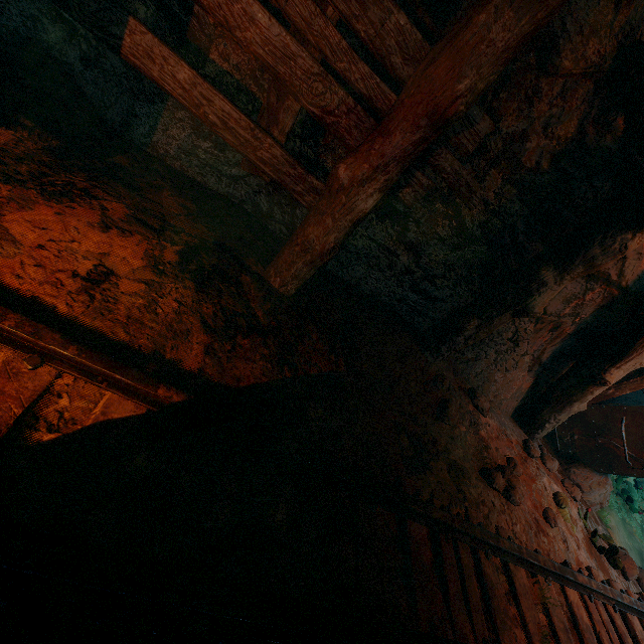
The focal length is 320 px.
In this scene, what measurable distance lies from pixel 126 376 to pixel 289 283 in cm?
149

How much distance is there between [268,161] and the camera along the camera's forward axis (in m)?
2.40

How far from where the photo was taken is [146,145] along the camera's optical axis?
303 centimetres

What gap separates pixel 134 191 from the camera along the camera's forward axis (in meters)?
2.58

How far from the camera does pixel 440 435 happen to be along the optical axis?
3.18 metres

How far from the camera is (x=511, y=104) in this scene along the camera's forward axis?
243cm

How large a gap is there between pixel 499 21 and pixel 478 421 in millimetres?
3373

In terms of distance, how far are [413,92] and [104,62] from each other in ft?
8.69

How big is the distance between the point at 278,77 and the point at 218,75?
973 mm

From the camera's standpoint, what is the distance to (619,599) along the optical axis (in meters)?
3.16

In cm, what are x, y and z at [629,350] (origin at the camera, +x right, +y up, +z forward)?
(319, -30, 334)

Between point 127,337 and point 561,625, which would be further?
point 561,625

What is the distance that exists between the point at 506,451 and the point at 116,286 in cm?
404

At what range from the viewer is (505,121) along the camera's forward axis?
8.22ft

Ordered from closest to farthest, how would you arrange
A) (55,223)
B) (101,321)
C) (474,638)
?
(101,321)
(55,223)
(474,638)

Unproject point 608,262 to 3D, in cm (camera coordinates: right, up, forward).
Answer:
(238, 50, 268)

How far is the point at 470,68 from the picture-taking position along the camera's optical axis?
5.75ft

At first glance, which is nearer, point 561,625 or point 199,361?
point 199,361

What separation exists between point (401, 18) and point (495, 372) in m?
3.50

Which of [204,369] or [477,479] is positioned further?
[477,479]

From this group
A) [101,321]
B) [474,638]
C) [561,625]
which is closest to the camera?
[101,321]

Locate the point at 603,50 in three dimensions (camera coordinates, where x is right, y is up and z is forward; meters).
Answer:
(1.94, 1.87, 2.22)

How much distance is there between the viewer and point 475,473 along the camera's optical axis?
10.1ft
